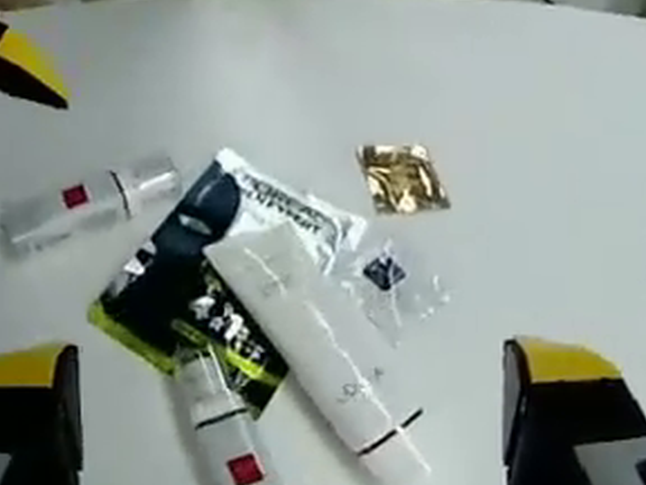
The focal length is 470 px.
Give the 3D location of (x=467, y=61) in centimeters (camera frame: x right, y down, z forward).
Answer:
(16.8, -19.8, 49.2)

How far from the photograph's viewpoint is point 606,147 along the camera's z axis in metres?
0.46

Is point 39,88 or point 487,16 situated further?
point 487,16

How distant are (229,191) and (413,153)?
161 millimetres

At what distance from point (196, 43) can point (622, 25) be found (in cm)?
77.8

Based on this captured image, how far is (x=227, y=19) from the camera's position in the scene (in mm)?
449

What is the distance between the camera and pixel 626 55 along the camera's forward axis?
621 mm

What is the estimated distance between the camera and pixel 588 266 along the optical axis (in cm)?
36.5

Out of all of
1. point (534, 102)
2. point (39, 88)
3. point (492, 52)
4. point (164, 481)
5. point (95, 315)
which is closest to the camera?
point (39, 88)

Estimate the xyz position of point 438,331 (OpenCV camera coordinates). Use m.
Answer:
(0.077, 0.061, 0.310)

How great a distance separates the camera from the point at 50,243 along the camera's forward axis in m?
0.27

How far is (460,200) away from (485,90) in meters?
0.17

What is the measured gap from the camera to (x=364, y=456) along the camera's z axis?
0.790ft

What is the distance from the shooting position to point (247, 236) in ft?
1.01

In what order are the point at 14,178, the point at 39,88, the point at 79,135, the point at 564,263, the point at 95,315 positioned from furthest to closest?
the point at 564,263 → the point at 79,135 → the point at 14,178 → the point at 95,315 → the point at 39,88

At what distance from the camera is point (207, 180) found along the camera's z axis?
0.33 metres

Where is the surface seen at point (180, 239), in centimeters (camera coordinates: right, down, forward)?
(-9.3, 0.0, 30.2)

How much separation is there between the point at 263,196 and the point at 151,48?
0.20m

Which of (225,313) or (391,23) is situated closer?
(225,313)

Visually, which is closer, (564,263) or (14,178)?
(14,178)

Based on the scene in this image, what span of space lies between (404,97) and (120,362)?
1.110 ft

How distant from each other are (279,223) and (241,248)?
0.118 feet

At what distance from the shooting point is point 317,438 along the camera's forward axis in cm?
25.7
